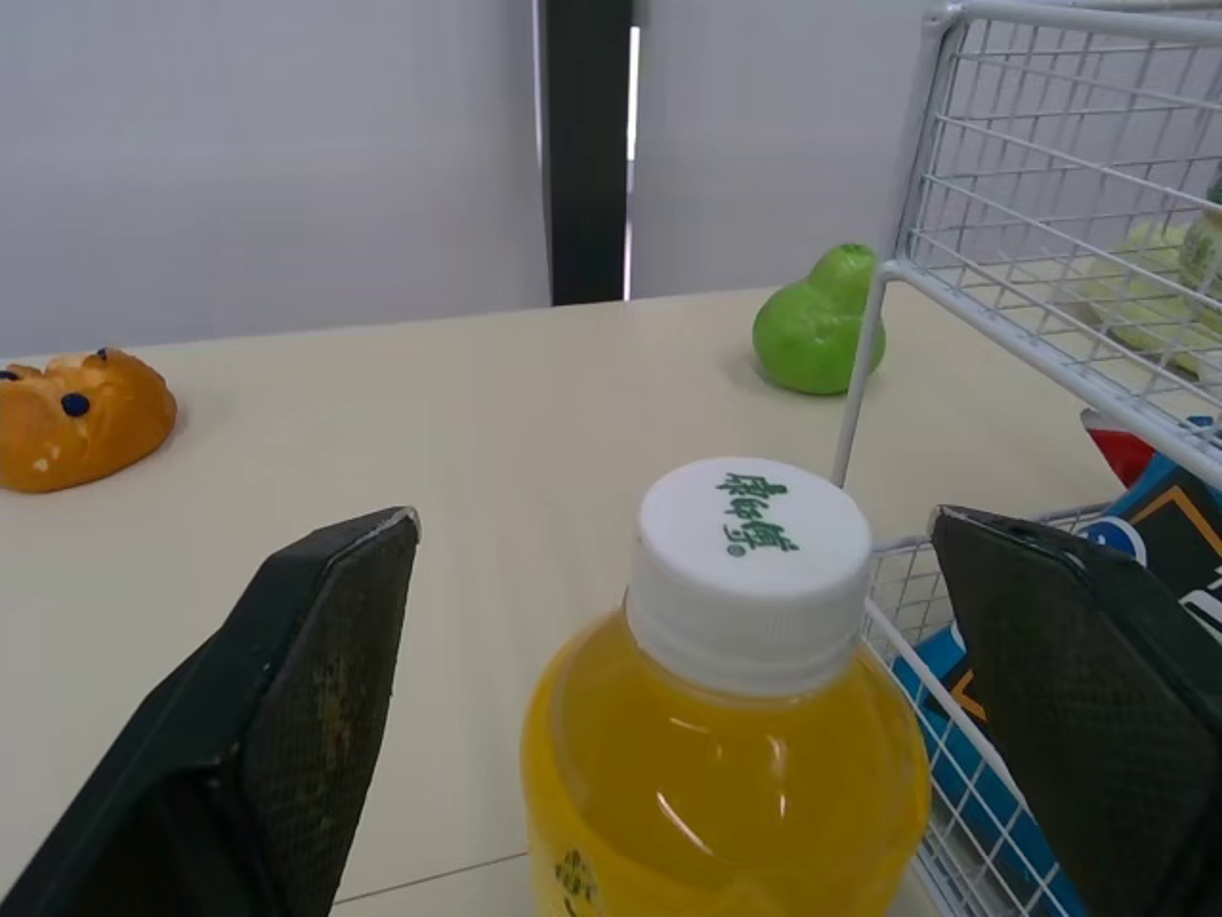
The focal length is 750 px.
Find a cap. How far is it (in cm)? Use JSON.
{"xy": [753, 545], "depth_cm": 8.6}
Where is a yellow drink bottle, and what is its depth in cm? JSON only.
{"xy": [728, 765], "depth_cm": 9.3}
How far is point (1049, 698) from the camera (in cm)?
7.5
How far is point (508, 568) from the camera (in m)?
0.31
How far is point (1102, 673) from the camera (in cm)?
6.7
